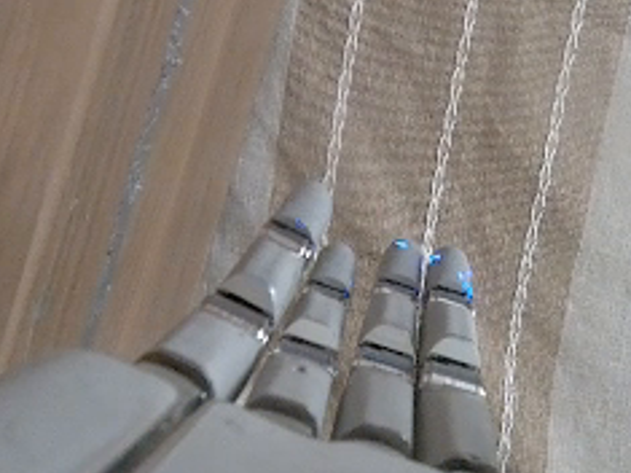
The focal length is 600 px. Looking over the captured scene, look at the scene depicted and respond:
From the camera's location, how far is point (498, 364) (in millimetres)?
588

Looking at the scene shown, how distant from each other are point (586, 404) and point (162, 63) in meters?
0.505

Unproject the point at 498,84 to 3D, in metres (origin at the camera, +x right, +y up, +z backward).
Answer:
(0.183, 0.137, -0.582)

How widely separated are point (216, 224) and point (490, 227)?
261 millimetres

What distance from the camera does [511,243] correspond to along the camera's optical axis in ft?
1.919

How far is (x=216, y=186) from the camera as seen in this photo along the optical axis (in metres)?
0.523

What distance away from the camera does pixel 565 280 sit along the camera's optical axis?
1.910ft

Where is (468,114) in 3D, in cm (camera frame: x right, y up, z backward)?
(15.4, 11.0, -58.5)

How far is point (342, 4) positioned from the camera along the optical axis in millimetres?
592

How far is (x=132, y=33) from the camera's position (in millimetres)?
279

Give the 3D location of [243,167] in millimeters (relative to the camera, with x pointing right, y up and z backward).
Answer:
(-61, 57, -596)

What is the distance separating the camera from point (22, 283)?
0.804 feet

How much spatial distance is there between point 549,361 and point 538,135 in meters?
0.214

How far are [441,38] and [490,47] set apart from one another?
48 mm

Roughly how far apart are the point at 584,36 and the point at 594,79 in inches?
1.57

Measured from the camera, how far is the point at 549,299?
22.99 inches

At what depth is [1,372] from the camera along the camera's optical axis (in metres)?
0.246
